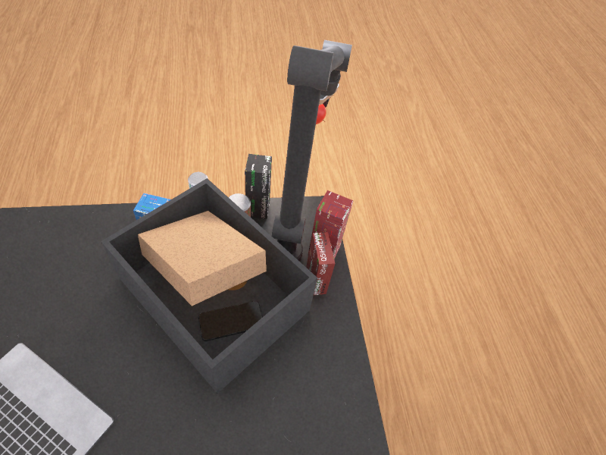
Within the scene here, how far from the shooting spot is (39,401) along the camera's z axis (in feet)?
3.008

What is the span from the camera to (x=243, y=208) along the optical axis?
1.136 m

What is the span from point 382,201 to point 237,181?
31.16 inches

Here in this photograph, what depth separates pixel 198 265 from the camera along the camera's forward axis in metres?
0.905

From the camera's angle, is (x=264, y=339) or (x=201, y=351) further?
(x=264, y=339)

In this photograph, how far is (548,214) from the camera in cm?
240.0

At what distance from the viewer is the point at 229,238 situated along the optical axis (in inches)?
39.44

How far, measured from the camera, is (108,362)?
3.248 feet

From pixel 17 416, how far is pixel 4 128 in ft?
6.796

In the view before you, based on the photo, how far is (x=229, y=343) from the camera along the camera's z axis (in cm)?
104.0

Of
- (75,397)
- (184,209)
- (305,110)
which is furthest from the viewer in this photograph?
(184,209)

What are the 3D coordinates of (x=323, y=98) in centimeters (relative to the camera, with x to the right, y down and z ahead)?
(6.1, -37.9, 127.0)

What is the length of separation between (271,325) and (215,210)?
382 mm

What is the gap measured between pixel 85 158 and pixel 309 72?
1949 millimetres

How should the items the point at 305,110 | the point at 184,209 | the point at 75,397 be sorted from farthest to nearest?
the point at 184,209
the point at 75,397
the point at 305,110

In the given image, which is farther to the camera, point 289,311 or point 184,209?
point 184,209

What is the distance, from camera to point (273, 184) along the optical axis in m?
2.339

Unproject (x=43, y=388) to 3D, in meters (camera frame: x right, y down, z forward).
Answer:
(-0.562, 0.348, 0.933)

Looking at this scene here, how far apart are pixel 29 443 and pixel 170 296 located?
406 mm

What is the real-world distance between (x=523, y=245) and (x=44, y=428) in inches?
86.39

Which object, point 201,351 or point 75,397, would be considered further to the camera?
point 75,397

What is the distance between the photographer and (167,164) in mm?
2351

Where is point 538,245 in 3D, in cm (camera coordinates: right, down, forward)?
(123.9, 9.3, 226.2)
